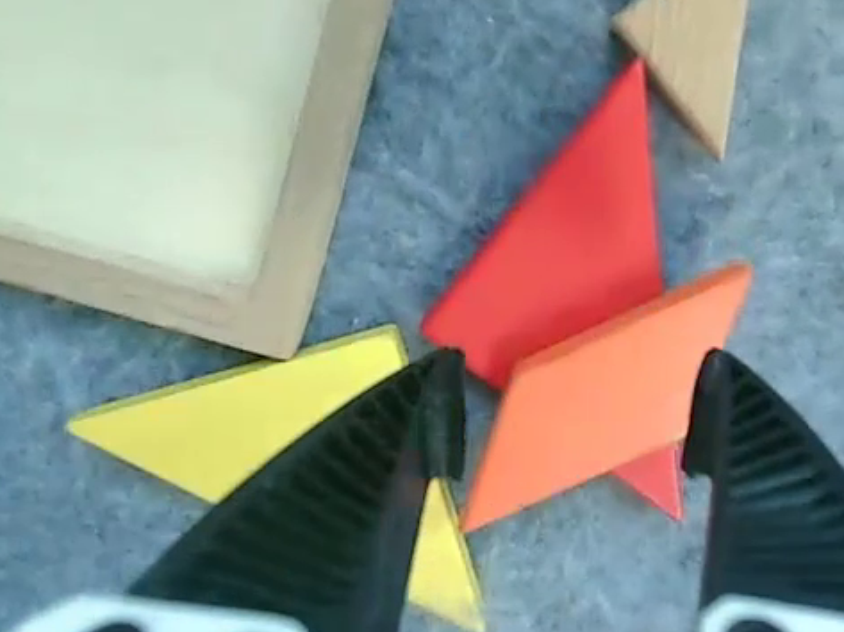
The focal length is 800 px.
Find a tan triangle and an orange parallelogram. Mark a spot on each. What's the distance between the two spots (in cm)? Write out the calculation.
Tan triangle: at (700, 27), depth ~ 15.4 cm
Orange parallelogram: at (611, 391), depth ~ 15.6 cm
Gap in the image plane ~ 7.2 cm
Depth gap = 15.6 - 15.4 = 0.2 cm
Total distance = sqrt(gap in the image plane**2 + depth gap**2) = sqrt(7.2**2 + 0.2**2) = 7.2 cm
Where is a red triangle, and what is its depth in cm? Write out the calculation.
Pixel: (575, 241)
Opposite edges: (526, 193), (655, 297)
Size in pixels = sqrt((655 - 526)**2 + (297 - 193)**2) = 166 px
True size ~ 3.3 cm
Distance = focal length * true size / size in pixels = 800 * 3.3 / 166 = 15.9 cm
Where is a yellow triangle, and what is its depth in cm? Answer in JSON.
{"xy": [254, 418], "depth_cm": 16.3}
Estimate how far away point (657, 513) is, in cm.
17.9
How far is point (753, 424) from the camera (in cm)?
10.4
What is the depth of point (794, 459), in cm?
9.8
